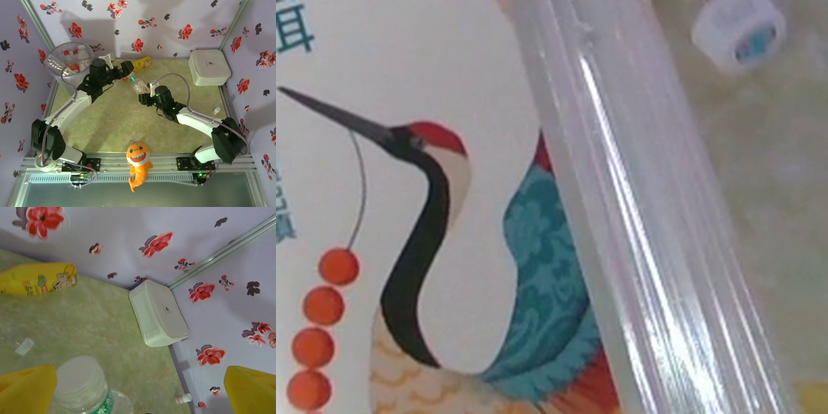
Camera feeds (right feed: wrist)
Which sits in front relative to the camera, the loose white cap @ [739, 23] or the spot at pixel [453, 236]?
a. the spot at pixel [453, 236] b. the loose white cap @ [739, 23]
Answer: a. the spot at pixel [453, 236]
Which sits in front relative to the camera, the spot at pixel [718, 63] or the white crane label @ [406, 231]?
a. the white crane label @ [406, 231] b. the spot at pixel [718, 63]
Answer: a. the white crane label @ [406, 231]
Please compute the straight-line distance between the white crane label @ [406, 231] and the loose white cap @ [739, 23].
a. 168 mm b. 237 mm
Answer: b. 237 mm
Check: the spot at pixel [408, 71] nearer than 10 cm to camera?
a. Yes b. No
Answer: a. Yes
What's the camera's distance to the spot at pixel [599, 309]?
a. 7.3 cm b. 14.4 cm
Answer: a. 7.3 cm
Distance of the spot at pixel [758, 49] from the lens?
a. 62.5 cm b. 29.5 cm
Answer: b. 29.5 cm
